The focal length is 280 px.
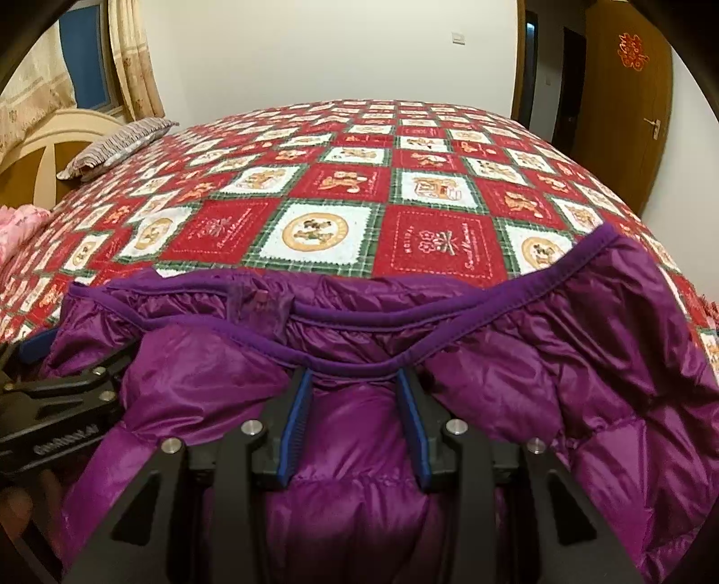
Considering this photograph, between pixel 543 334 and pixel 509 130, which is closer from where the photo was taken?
pixel 543 334

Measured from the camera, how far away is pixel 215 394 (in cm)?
9.1

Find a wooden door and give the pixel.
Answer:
[629, 112]

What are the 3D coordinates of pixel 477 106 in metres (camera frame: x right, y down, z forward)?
(0.880, -1.398, 1.388)

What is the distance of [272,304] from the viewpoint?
0.119 metres

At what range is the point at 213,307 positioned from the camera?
12.4 cm

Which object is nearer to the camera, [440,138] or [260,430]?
[260,430]

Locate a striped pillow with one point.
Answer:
(117, 144)

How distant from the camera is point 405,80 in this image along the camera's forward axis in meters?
1.325

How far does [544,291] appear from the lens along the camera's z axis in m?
0.102

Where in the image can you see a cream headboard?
[41, 148]

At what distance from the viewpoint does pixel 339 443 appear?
0.284ft

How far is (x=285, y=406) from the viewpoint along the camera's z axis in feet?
0.269

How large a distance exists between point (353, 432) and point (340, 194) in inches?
8.58

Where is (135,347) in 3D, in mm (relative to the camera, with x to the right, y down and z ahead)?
(-114, 21, 113)

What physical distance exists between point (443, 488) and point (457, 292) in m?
0.090

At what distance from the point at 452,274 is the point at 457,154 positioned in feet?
0.911

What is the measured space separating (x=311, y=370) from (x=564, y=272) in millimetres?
122

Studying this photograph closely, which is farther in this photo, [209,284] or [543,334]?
[209,284]

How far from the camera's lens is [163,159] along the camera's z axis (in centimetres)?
50.8
